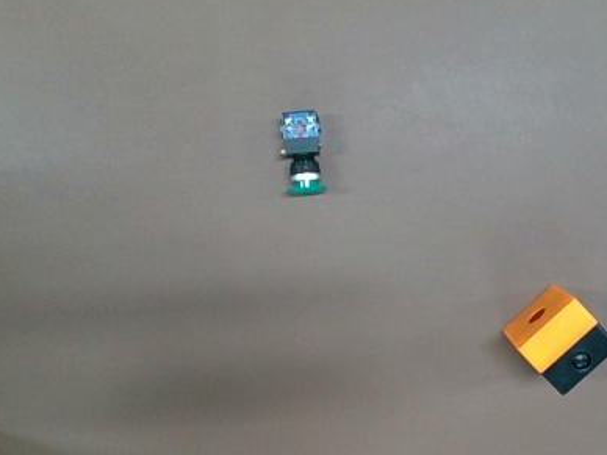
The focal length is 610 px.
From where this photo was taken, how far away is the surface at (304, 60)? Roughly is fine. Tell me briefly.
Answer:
It's roughly 0.61 m from the lens.
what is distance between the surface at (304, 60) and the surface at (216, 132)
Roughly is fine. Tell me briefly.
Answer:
They're about 0.11 m apart.
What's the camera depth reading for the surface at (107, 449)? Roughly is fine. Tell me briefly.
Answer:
Looks like 0.68 m.
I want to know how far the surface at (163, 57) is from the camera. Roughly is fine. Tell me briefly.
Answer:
I'd say 0.63 m.
